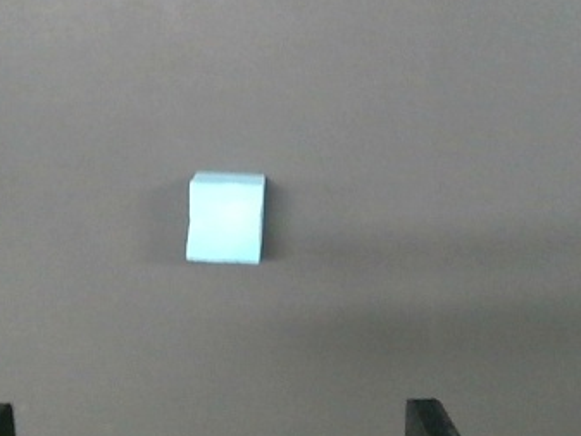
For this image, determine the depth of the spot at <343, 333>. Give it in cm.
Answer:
60.9
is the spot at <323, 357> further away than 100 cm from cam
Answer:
no
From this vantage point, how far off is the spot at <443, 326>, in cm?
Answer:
60.9
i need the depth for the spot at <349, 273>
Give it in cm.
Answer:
59.7
